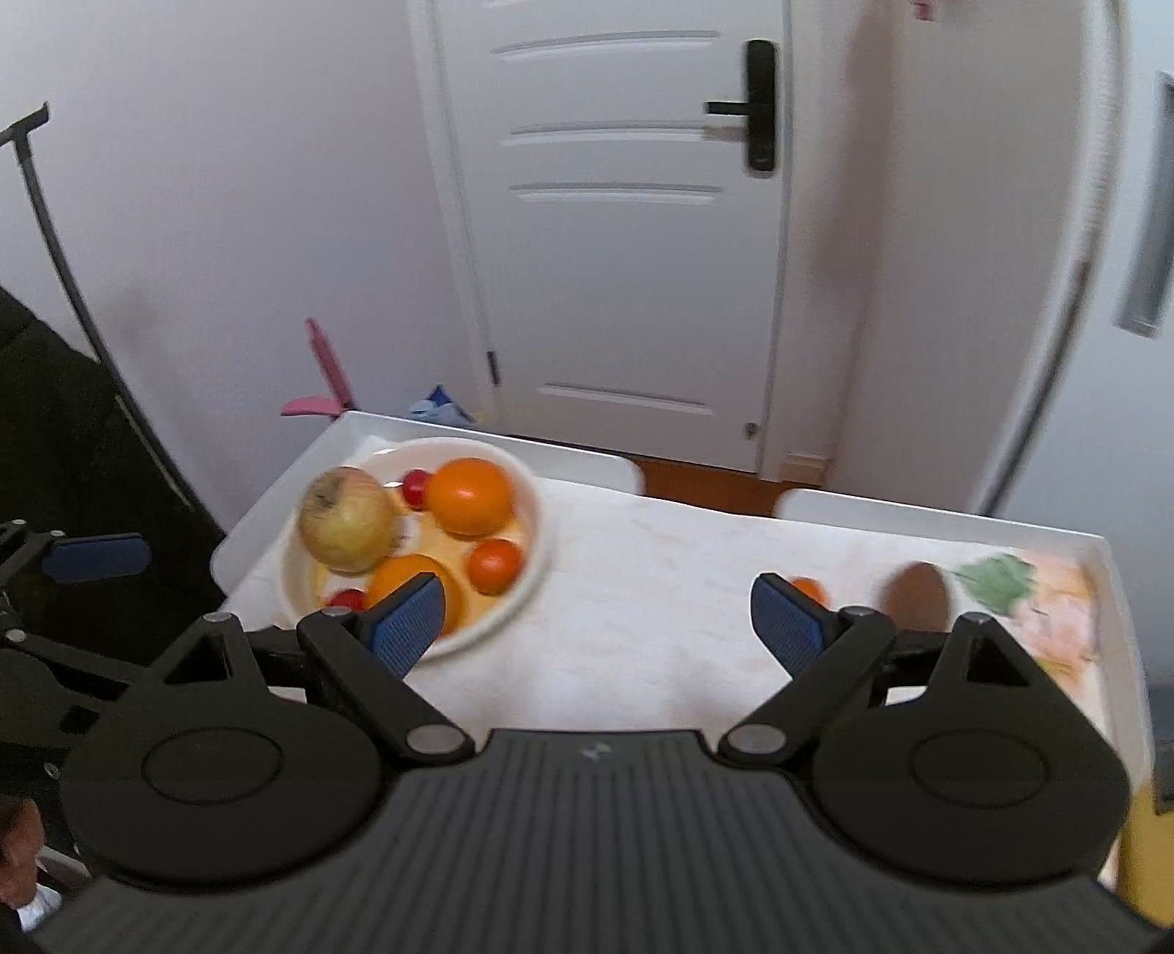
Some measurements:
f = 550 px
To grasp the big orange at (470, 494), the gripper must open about 6.0 centimeters.
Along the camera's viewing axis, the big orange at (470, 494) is 35.6 centimeters out.
